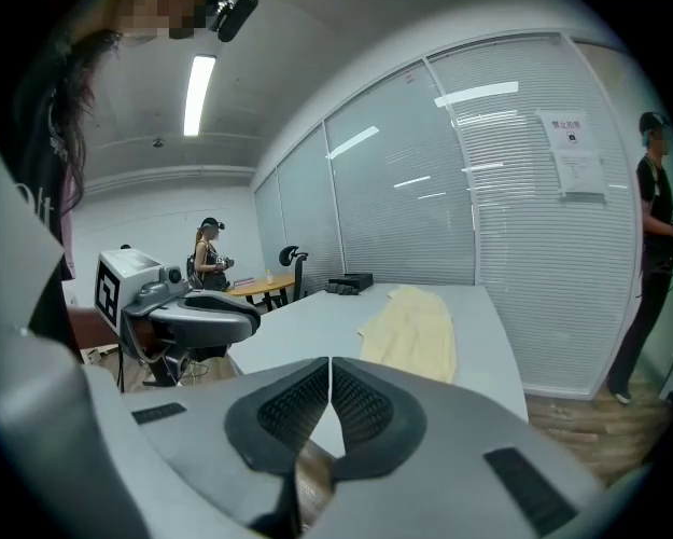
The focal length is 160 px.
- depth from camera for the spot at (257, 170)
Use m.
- about 2.624 m
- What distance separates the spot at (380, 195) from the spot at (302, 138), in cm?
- about 129.8 cm
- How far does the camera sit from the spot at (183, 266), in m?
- about 2.229 m
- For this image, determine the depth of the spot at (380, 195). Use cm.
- about 115.9 cm
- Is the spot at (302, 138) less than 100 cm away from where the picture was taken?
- nope
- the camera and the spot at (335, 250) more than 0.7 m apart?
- yep
